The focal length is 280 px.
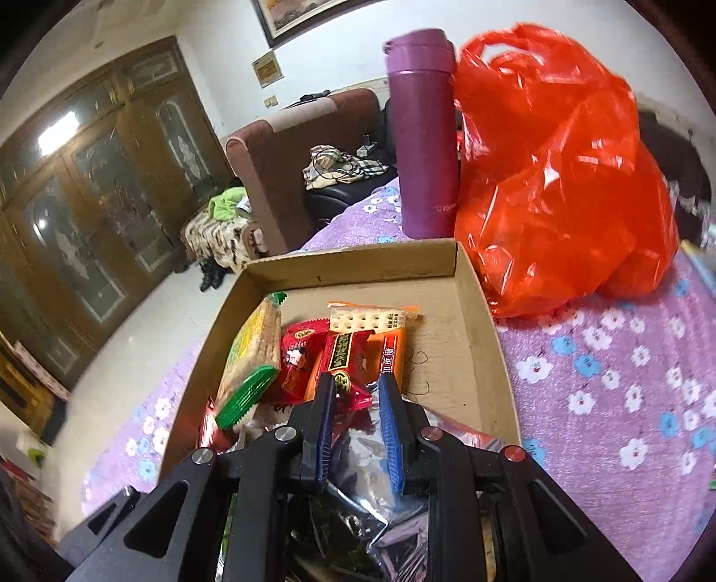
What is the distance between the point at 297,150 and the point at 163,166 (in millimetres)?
2138

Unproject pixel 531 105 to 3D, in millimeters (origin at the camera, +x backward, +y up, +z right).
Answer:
(-139, 163, 143)

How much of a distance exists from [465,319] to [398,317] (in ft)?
0.187

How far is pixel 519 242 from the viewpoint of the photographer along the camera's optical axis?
0.161 meters

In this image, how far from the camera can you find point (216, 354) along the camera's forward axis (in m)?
0.208

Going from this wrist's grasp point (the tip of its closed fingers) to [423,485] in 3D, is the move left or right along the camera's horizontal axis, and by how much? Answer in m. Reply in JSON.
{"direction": "right", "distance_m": 0.018}

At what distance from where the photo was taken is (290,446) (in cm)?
7.4

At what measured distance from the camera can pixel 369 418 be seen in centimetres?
11.6

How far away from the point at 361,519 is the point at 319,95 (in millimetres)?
1641

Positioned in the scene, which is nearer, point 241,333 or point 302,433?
point 302,433

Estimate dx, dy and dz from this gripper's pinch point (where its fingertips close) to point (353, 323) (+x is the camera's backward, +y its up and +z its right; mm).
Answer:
(-66, 27, -1)

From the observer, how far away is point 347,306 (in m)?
0.222

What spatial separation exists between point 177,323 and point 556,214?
221.2 cm

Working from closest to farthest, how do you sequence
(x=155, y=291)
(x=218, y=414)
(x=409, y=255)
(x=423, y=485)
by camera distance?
(x=423, y=485)
(x=218, y=414)
(x=409, y=255)
(x=155, y=291)

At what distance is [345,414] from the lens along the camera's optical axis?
4.70 inches

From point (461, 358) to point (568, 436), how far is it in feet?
0.317

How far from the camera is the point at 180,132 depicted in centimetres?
207.8

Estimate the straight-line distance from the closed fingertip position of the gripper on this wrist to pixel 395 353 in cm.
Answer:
4.9

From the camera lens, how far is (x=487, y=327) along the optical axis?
0.158 metres

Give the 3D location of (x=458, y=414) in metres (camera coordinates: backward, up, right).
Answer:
(-0.154, -0.066, 0.066)

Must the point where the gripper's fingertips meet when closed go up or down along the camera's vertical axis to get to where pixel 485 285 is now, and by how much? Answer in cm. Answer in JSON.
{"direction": "up", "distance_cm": 5.4}

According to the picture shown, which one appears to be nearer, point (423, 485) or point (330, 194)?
point (423, 485)

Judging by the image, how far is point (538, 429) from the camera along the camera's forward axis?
0.130 m

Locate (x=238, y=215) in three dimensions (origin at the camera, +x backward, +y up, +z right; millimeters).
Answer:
(-1559, 590, -729)

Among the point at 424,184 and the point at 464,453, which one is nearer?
the point at 464,453

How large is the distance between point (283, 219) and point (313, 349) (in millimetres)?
1199

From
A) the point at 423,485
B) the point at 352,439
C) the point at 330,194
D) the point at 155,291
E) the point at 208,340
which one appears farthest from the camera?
the point at 155,291
